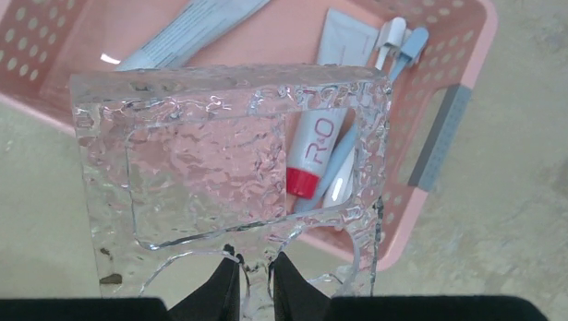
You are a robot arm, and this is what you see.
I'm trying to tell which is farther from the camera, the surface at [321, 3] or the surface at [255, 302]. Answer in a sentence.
Between the surface at [321, 3] and the surface at [255, 302], the one lying at greater depth is the surface at [321, 3].

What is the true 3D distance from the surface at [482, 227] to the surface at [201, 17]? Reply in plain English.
Straight-line distance, the surface at [482, 227] to the surface at [201, 17]: 314 millimetres.

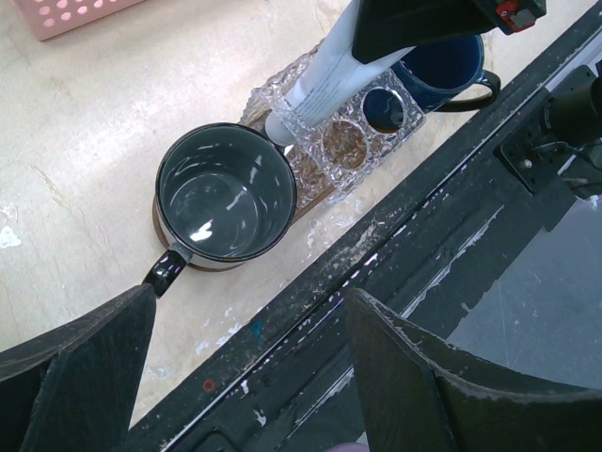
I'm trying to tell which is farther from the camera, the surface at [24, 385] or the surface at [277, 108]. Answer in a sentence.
Between the surface at [24, 385] and the surface at [277, 108], the one lying at greater depth is the surface at [277, 108].

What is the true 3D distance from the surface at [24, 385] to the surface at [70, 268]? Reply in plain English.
Straight-line distance, the surface at [24, 385] to the surface at [70, 268]: 287 millimetres.

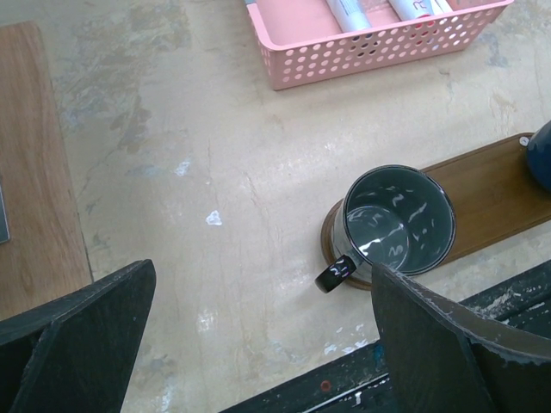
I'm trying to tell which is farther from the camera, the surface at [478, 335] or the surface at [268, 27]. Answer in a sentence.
Between the surface at [478, 335] and the surface at [268, 27], the one lying at greater depth is the surface at [268, 27].

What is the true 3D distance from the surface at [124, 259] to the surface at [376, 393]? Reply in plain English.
Straight-line distance, the surface at [124, 259] to the surface at [376, 393]: 285 millimetres.

